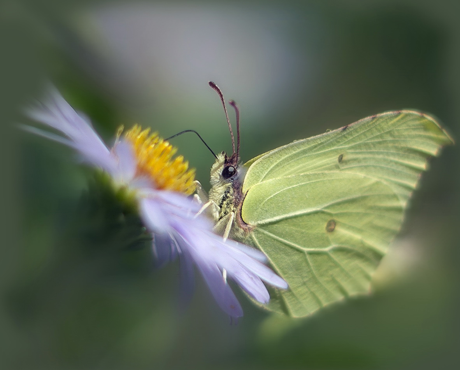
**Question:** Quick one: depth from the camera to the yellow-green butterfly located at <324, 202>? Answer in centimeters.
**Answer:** 9 centimeters

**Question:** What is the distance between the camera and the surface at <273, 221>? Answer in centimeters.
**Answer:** 9 centimeters

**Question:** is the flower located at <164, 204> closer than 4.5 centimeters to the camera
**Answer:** no

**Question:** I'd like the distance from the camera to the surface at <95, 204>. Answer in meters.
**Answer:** 0.07 meters

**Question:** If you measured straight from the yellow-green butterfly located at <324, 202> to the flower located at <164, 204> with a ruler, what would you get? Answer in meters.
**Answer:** 0.03 meters

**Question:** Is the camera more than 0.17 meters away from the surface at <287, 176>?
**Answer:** no

